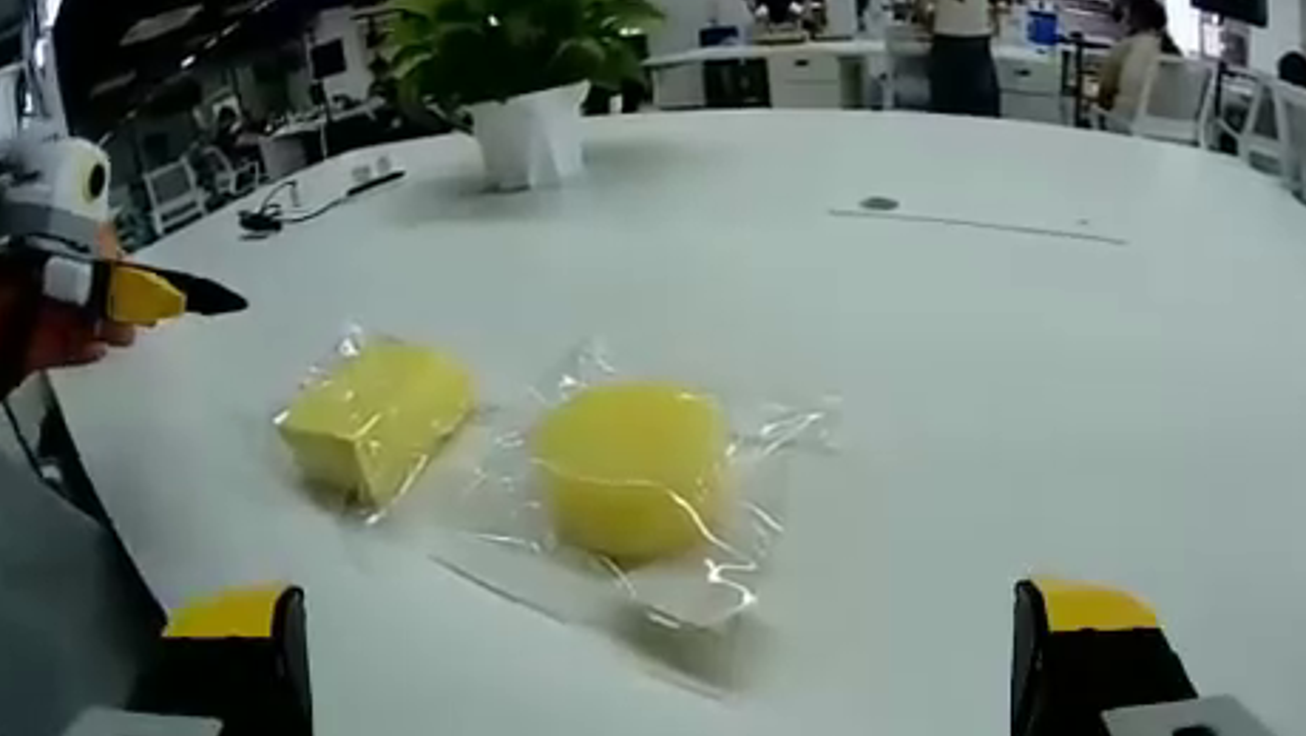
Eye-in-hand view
1. Which of the potted plant or the yellow block @ (628, 453) sits with a smaller gap to the image's upper border?
the potted plant
2. Working up from the photo's lower edge, would the yellow block @ (628, 453) be met sooner than the potted plant?
yes
3. With a depth crop keeping only points farther than some threshold, which of the potted plant or the yellow block @ (628, 453) could be kept while the other is removed?
the potted plant
